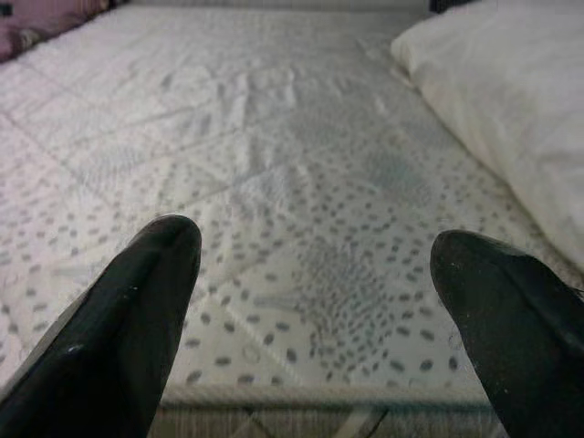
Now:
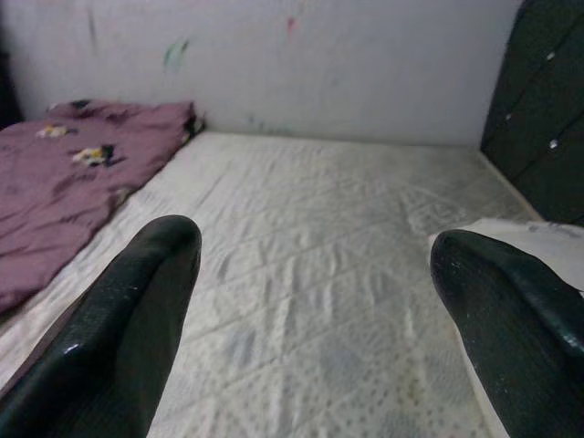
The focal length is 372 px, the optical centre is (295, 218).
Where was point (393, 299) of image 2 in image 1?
[361, 94]
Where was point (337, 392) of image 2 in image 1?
[313, 147]
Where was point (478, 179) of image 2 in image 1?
hidden
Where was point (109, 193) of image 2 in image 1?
[9, 29]
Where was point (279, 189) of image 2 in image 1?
[222, 36]
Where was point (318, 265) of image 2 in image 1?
[275, 77]
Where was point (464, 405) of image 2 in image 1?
[449, 149]
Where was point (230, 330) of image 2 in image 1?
[181, 117]
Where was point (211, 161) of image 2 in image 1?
[139, 21]
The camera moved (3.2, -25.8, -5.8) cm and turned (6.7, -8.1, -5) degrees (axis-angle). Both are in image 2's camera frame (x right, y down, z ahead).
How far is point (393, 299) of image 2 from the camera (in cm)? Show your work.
Match in image 1: (361, 94)
Lens distortion: small
Corrected for the turn = (361, 94) rotated by (-6.7, 8.1, 5) degrees = (423, 146)
Shift in y = 146 - 299 = -153 px
Pixels from centre = 146 - 218 = -72 px
Depth = (focal length * move down - pixels from centre * move ahead) / shift = (372 * (-25.8) - (-72) * (-5.8)) / (-153) = (-9597.6 - 417.6) / (-153) = -10015.2 / (-153) = 65.5 cm
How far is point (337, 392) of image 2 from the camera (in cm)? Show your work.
Match in image 1: (313, 147)
Lens distortion: small
Corrected for the turn = (313, 147) rotated by (-6.7, 8.1, 5) degrees = (370, 195)
Shift in y = 195 - 392 = -197 px
Pixels from centre = 195 - 218 = -23 px
Depth = (focal length * move down - pixels from centre * move ahead) / shift = (372 * (-25.8) - (-23) * (-5.8)) / (-197) = (-9597.6 - 133.4) / (-197) = -9731 / (-197) = 49.4 cm
